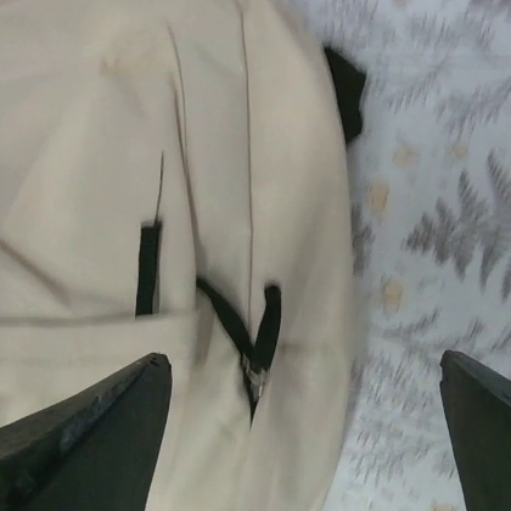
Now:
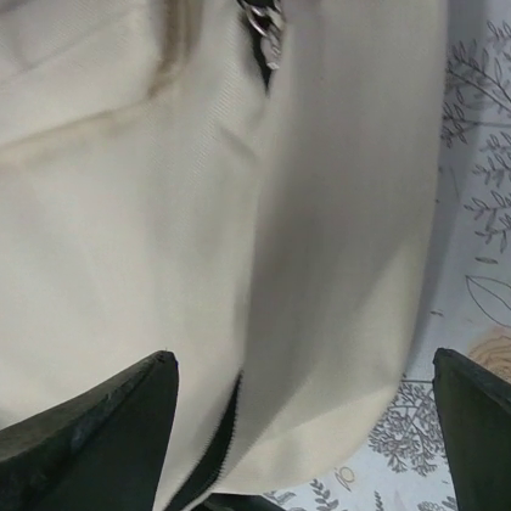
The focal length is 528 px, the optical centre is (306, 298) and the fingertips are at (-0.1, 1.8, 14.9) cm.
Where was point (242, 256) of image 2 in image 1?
[224, 496]
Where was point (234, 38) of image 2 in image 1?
[232, 374]
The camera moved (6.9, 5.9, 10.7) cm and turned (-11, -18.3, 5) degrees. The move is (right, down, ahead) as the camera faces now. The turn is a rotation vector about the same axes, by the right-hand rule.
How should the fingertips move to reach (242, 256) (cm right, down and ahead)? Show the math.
In image 1: (224, 496)
Lens distortion: small
With the camera's turn undone = (224, 496) rotated by (11, 18.3, -5) degrees = (407, 386)
Parallax in x = 407 - 242 = 165 px
Pixels from centre = 407 - 306 = 101 px
Depth = (focal length · move right - pixels from centre · move ahead) / parallax = (528 · 6.9 - 101 · 10.7) / 165 = (3643.2 - 1080.7) / 165 = 2562.5 / 165 = 15.5 cm
Right of the camera = (x - centre x) · depth / focal length = (242 - 306) · 15.5 / 528 = -1.9 cm
Down from the camera = (y - centre y) · depth / focal length = (256 - 298) · 15.5 / 528 = -1.2 cm
Offset = (right, down, depth) - fingertips = (-1.9, -1.2, 15.5) - (-0.1, 1.8, 14.9) = (-1.8, -3.0, 0.6) cm
Between the fingers? no
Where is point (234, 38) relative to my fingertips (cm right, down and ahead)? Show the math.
In image 1: (232, 374)
Lens distortion: small
With the camera's turn undone = (232, 374) rotated by (11, 18.3, -5) degrees = (405, 270)
Parallax in y = 270 - 38 = 232 px
Pixels from centre = 270 - 298 = -28 px
Depth = (focal length · move down - pixels from centre · move ahead) / parallax = (528 · 5.9 - (-28) · 10.7) / 232 = (3115.2 - (-299.6)) / 232 = 3414.8 / 232 = 14.7 cm
Right of the camera = (x - centre x) · depth / focal length = (234 - 306) · 14.7 / 528 = -2.0 cm
Down from the camera = (y - centre y) · depth / focal length = (38 - 298) · 14.7 / 528 = -7.2 cm
Offset = (right, down, depth) - fingertips = (-2.0, -7.2, 14.7) - (-0.1, 1.8, 14.9) = (-1.9, -9.0, -0.2) cm
Between the fingers? no
